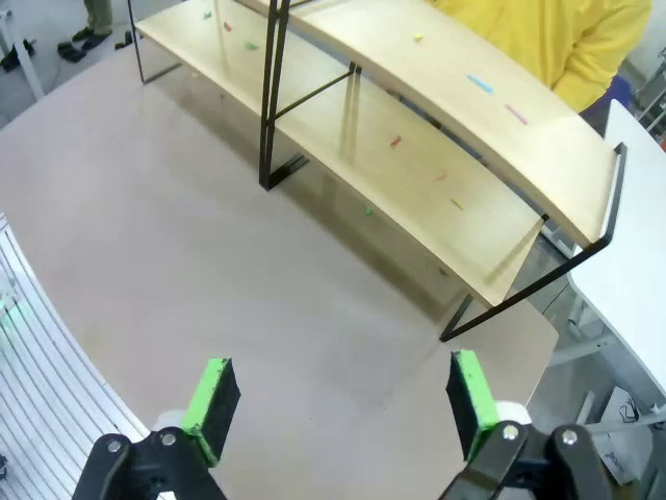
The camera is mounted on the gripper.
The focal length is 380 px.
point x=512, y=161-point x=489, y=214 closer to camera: point x=512, y=161
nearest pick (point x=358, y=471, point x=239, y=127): point x=358, y=471
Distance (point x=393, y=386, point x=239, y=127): 551 mm
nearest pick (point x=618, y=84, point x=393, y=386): point x=393, y=386
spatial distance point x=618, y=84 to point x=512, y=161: 2210 mm
